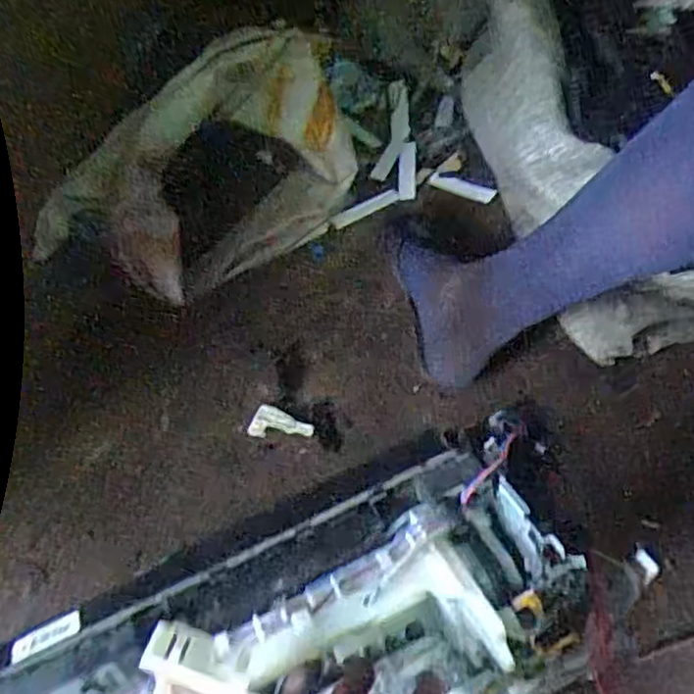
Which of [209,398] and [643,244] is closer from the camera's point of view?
[643,244]

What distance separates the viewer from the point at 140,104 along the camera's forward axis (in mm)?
856

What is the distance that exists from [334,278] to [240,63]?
0.29 m

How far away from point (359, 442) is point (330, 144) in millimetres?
418

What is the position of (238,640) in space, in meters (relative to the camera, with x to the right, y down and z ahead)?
(-0.055, 0.150, 0.343)

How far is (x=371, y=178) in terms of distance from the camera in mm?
958

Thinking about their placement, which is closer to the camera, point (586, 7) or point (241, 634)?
point (241, 634)

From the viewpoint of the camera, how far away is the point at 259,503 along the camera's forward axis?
72.1 centimetres

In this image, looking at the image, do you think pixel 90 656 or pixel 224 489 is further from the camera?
pixel 224 489

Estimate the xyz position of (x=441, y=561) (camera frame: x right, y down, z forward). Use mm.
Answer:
(48, 109, 341)

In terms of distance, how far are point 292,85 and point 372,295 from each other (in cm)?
29.7

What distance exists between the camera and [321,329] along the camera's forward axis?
0.83m

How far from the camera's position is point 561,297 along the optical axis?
72.0cm

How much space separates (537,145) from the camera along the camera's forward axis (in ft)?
2.49

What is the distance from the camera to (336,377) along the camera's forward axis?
796 mm

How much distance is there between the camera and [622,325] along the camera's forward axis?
73.1 centimetres

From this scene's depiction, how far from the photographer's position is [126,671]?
336mm

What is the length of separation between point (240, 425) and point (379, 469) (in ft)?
0.55

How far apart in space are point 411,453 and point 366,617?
40.5cm

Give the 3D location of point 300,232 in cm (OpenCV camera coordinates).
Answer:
(-6.6, -16.2, 95.5)

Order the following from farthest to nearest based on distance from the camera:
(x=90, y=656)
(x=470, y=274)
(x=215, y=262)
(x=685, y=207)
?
(x=215, y=262) → (x=470, y=274) → (x=685, y=207) → (x=90, y=656)

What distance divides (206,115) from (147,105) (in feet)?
0.24

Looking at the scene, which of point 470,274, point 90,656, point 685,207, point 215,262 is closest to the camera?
point 90,656
